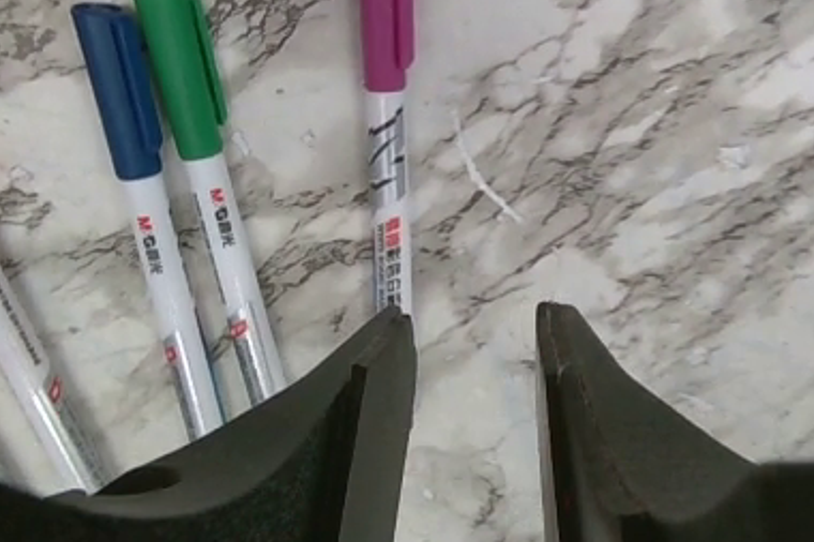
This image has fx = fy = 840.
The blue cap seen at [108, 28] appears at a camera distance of 18.9 cm.
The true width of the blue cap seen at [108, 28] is 1.3 cm.
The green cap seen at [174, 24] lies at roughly 19.4 cm from the camera.
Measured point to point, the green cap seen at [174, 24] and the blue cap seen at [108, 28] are 1.4 cm apart.
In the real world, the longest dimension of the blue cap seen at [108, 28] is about 4.0 cm.
